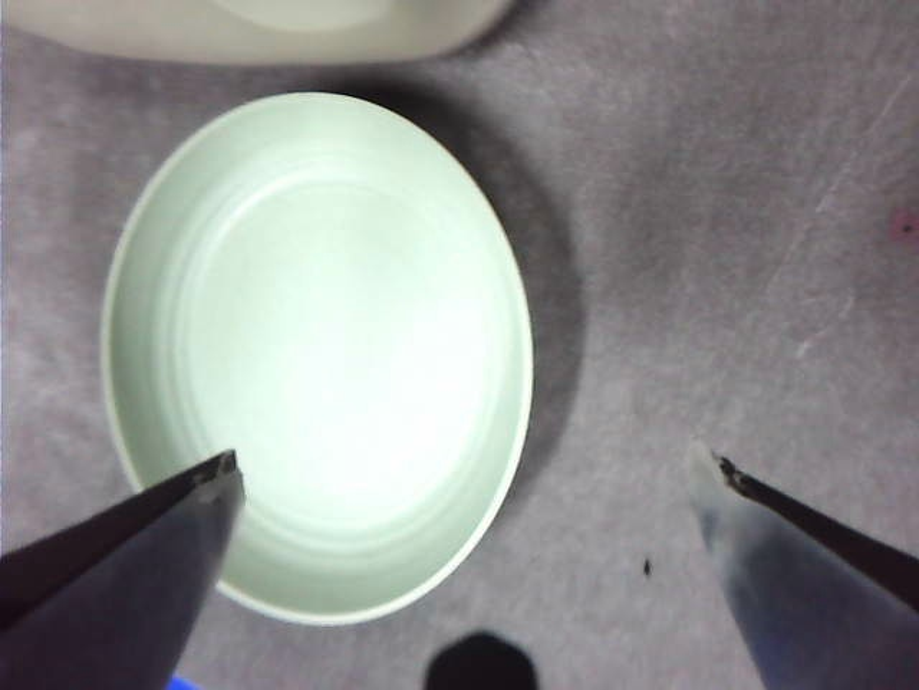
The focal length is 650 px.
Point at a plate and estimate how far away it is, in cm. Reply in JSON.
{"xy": [309, 354], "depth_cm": 26.7}
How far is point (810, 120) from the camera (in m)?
0.198
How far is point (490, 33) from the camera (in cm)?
23.5
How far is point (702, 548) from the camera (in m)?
0.215
